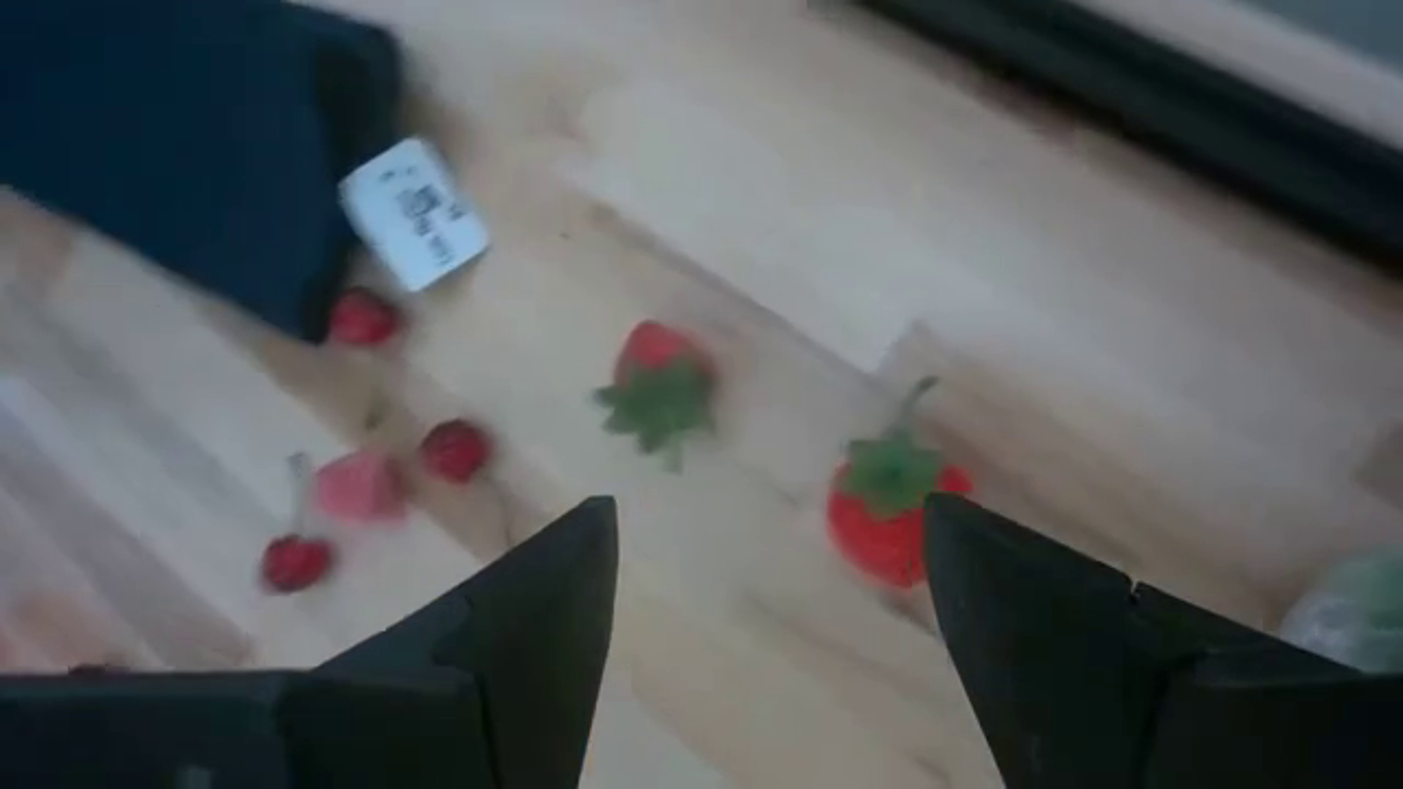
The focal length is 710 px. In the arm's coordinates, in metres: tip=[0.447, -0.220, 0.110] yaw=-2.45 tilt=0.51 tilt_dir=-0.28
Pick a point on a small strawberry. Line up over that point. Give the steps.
Small strawberry: at (654, 380)
Where the gripper would land: (838, 485)
Gap right in the picture ~ -0.052 m
Gap up in the picture ~ 0.029 m
Picture right, in the arm's axes = (cos(yaw), sin(yaw)) = (cos(-2.45), sin(-2.45)) = (-0.770, -0.638)
Picture up, in the arm's axes = (-sin(yaw), cos(yaw)) = (0.638, -0.770)
Move = gap right * picture right + gap up * picture up = -0.052 * (-0.770, -0.638) + 0.029 * (0.638, -0.770) = (0.059, 0.011) m
New position = tip + move = (0.447, -0.220) + (0.059, 0.011) = (0.506, -0.209) m
Length of the move = sqrt(0.059**2 + 0.011**2) = 0.060 m
Lined up already (within 0.02 m)? 0.060 >= 0.02, so no
